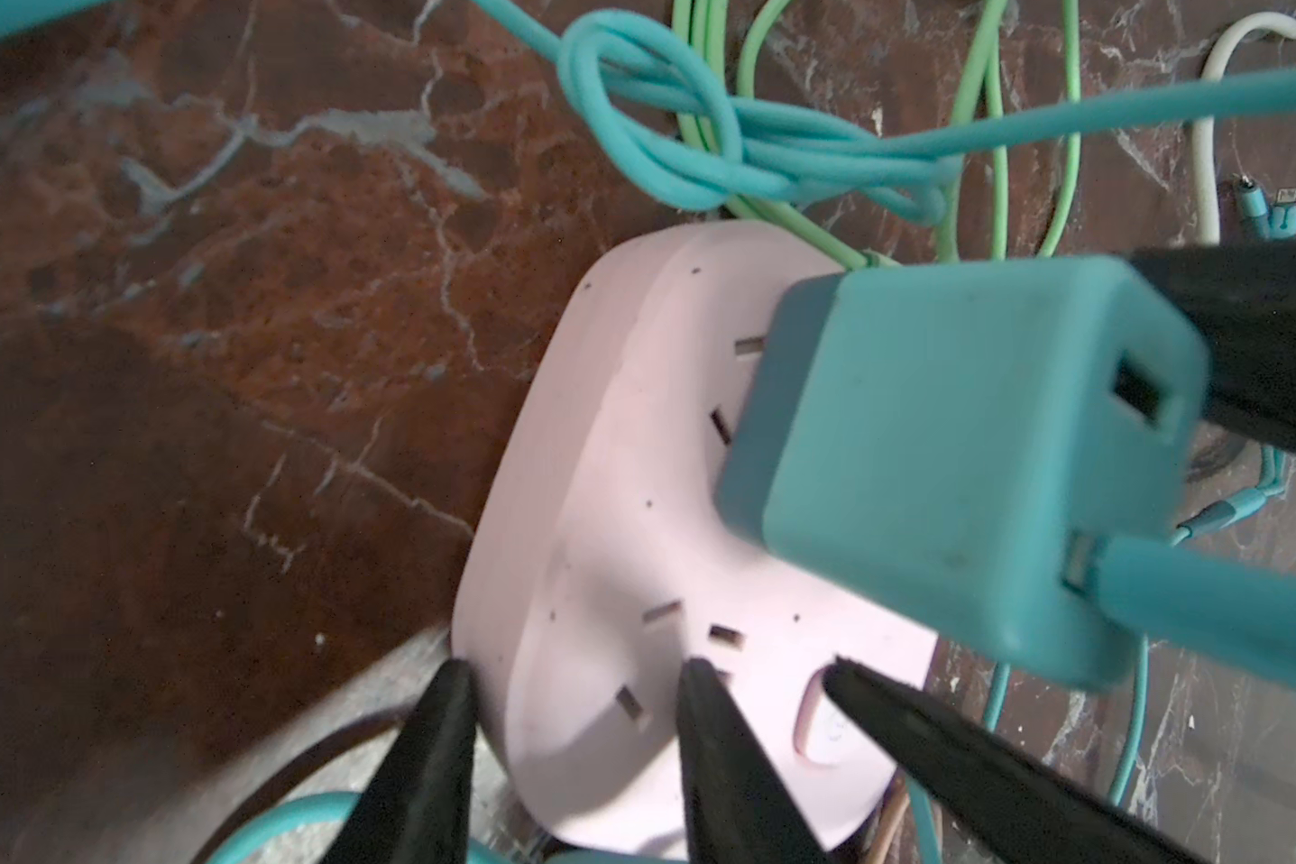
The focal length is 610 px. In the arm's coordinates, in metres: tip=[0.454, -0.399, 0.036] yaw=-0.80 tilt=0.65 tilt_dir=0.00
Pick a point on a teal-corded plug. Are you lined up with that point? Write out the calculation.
Teal-corded plug: at (974, 407)
Going straight down, the gripper lands at: (571, 700)
Offset right in the picture ≈ 0.023 m
Offset up in the picture ≈ 0.046 m
Picture right, in the arm's axes = (cos(yaw), sin(yaw)) = (cos(-0.80), sin(-0.80)) = (0.697, -0.717)
Picture up, in the arm's axes = (-sin(yaw), cos(yaw)) = (0.717, 0.697)
Move = offset right × picture right + offset up × picture up = 0.023 × (0.697, -0.717) + 0.046 × (0.717, 0.697) = (0.049, 0.016) m
Target = tip + move = (0.454, -0.399) + (0.049, 0.016) = (0.503, -0.383) m
Distance to move = √(0.049² + 0.016²) = 0.052 m
Lined up (within 0.02 m)? 0.052 ≥ 0.02, so no
